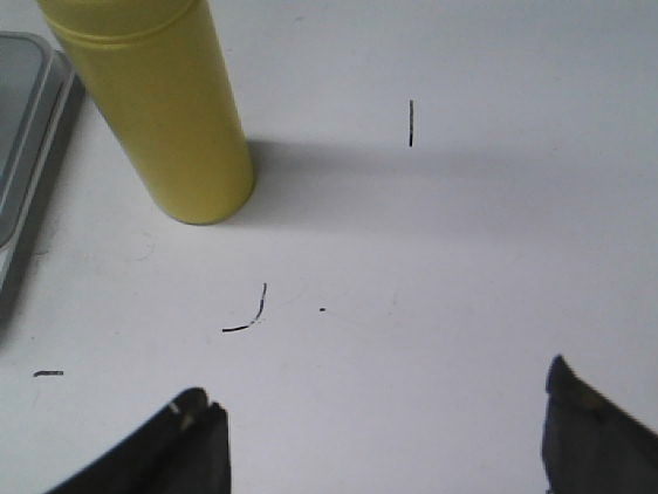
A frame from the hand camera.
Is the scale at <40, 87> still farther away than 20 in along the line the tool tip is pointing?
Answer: No
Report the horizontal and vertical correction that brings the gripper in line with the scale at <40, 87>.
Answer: 7.9 in left, then 2.0 in up
